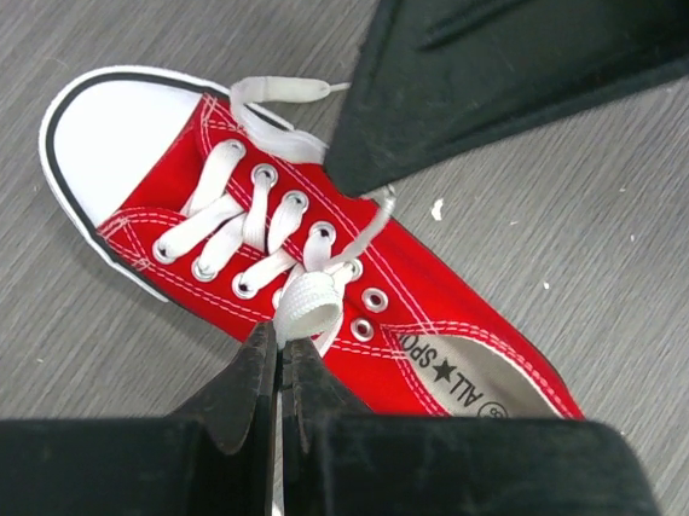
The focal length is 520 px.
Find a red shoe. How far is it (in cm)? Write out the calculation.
Location: (216, 218)
Edges: (60, 94), (520, 335)
Size in pixels = sqrt((520 - 60)^2 + (335 - 94)^2) = 519 px
Actual size ≈ 19.8 cm
Distance = focal length * actual size / size in pixels = 520 * 19.8 / 519 = 19.8 cm
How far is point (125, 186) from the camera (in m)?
0.194
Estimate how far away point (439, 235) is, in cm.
24.5
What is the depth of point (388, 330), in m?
0.191
